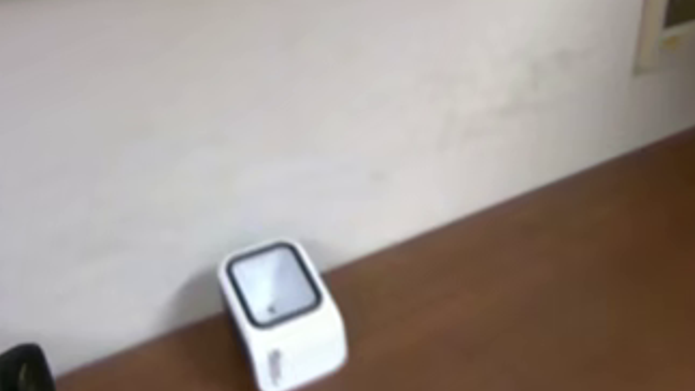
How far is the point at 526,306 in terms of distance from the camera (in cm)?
74.7

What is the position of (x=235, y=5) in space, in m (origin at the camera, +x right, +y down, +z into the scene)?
(-0.098, -0.169, 0.615)

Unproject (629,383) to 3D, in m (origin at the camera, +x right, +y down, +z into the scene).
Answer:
(0.264, 0.175, 0.649)

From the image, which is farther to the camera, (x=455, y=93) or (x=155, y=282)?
(x=455, y=93)

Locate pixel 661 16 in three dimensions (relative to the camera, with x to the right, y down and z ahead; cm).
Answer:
(43.1, -24.5, 90.8)

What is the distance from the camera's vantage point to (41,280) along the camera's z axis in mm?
655

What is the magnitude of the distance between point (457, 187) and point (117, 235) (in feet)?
1.319

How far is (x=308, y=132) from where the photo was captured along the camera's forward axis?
2.352ft

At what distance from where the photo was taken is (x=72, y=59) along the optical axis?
573 mm

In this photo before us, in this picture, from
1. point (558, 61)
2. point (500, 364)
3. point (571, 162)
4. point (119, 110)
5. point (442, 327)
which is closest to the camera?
point (119, 110)

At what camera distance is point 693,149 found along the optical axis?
3.314 feet

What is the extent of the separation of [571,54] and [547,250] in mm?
249

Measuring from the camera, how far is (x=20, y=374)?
93 mm

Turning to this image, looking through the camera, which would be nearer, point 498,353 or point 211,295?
point 498,353

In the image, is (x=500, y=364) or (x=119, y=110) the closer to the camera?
(x=119, y=110)

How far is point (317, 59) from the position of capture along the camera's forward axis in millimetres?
680

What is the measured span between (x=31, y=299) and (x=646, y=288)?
621 millimetres

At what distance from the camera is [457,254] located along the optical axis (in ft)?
2.719

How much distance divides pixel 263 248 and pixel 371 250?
178 mm

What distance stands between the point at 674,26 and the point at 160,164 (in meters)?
0.719

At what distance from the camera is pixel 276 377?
0.650 m

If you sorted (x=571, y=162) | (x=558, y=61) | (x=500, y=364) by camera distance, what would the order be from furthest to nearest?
(x=571, y=162) > (x=558, y=61) > (x=500, y=364)

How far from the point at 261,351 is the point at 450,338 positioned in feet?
0.644
